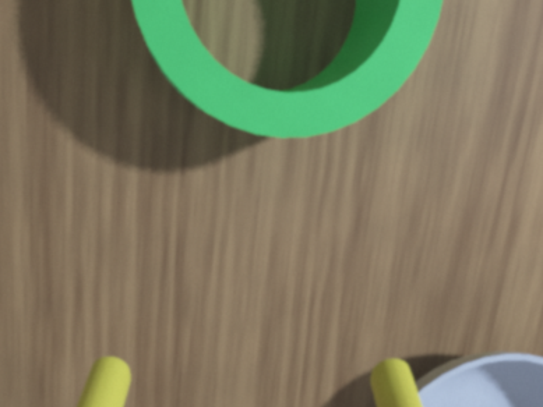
Is the camera more than 10 cm away from the spot at pixel column 476, row 165?
Yep

Please verify whether the lens is less than 50 cm from the spot at pixel column 87, row 216.
Yep

I need to know which of the spot at pixel column 415, row 49 and the spot at pixel column 83, row 311 is farther from the camera.
The spot at pixel column 83, row 311

Where along the depth axis is the spot at pixel column 144, row 7, counting from the camera?
18 cm

Find out if the spot at pixel column 390, row 230 is farther than 20 cm from the camera
Yep

Give the 3D distance separating the spot at pixel column 83, row 311 and the spot at pixel column 415, row 49.
18 cm

